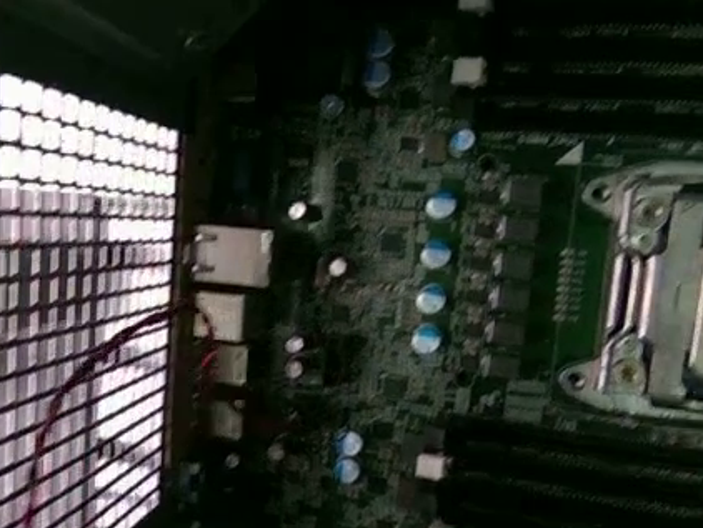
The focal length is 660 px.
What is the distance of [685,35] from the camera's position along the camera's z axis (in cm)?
19.5

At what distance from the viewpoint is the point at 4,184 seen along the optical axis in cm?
11.4

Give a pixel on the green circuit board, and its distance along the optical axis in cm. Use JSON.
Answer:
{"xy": [382, 222], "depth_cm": 21.3}

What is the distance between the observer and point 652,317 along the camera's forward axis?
0.638 ft

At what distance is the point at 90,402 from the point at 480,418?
11.9cm

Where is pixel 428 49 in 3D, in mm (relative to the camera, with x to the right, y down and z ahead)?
(23, -65, 207)

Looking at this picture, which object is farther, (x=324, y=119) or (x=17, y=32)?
(x=324, y=119)

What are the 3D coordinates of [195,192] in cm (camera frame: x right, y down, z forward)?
(-4.7, -2.1, 19.6)

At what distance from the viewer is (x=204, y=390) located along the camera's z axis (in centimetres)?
21.1

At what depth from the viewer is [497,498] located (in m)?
0.208

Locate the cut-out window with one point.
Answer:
(627, 285)

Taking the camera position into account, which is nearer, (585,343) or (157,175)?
(157,175)

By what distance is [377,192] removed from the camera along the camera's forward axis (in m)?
0.213

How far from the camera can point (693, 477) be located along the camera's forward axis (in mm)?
198

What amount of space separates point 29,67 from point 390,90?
11.8 cm

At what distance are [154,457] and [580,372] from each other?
12.9 cm

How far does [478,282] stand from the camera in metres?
0.208

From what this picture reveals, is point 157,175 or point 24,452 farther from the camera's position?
point 157,175
